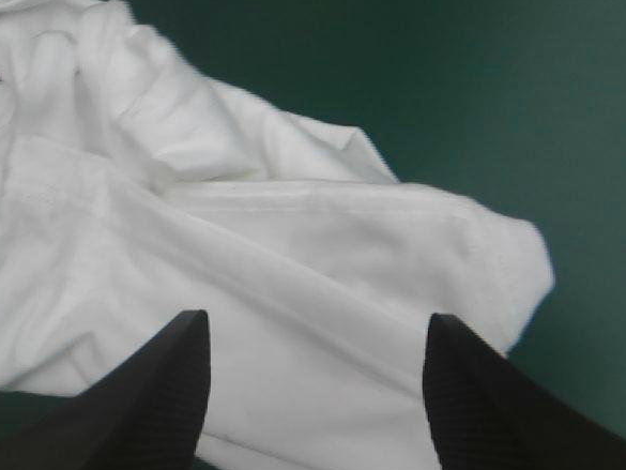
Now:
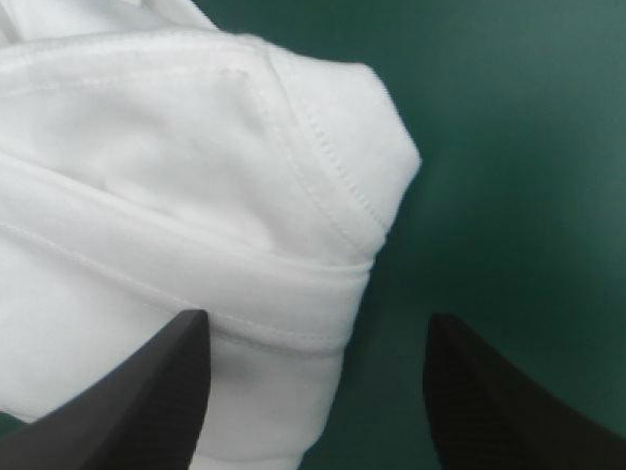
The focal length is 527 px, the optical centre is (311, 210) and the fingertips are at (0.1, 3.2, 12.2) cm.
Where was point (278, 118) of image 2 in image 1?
[480, 250]
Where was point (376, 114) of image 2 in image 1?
[535, 253]
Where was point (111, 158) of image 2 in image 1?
[351, 262]
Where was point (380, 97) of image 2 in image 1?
[538, 243]
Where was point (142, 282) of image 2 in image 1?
[360, 348]
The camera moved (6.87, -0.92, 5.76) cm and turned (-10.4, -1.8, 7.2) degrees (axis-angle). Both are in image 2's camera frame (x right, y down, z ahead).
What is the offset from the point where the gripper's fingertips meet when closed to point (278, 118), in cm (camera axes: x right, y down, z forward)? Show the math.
In image 1: (480, 250)
Lens distortion: small
Corrected for the turn = (480, 250) rotated by (10.4, 1.8, -7.2) degrees = (497, 131)
Disparity in x = 497 - 278 = 219 px
Pixels from centre = 497 - 311 = 186 px
Depth = (focal length · move right - pixels from centre · move ahead) / disparity = (527 · 6.87 - 186 · 5.76) / 219 = (3620.49 - 1071.36) / 219 = 2549.13 / 219 = 11.6 cm
Right of the camera = (x - centre x) · depth / focal length = (278 - 311) · 11.6 / 527 = -0.7 cm
Down from the camera = (y - centre y) · depth / focal length = (118 - 210) · 11.6 / 527 = -2.0 cm
From the fingertips = (right, down, depth) - fingertips = (-0.7, -2.0, 11.6) - (0.1, 3.2, 12.2) = (-0.8, -5.2, -0.6) cm
Between the fingers? no
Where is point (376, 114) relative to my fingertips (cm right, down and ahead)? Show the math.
In image 1: (535, 253)
Lens distortion: small
Corrected for the turn = (535, 253) rotated by (10.4, 1.8, -7.2) degrees = (554, 127)
Disparity in x = 554 - 376 = 178 px
Pixels from centre = 554 - 311 = 243 px
Depth = (focal length · move right - pixels from centre · move ahead) / disparity = (527 · 6.87 - 243 · 5.76) / 178 = (3620.49 - 1399.68) / 178 = 2220.81 / 178 = 12.5 cm
Right of the camera = (x - centre x) · depth / focal length = (376 - 311) · 12.5 / 527 = 1.5 cm
Down from the camera = (y - centre y) · depth / focal length = (114 - 210) · 12.5 / 527 = -2.3 cm
From the fingertips = (right, down, depth) - fingertips = (1.5, -2.3, 12.5) - (0.1, 3.2, 12.2) = (1.4, -5.5, 0.3) cm
Between the fingers? no
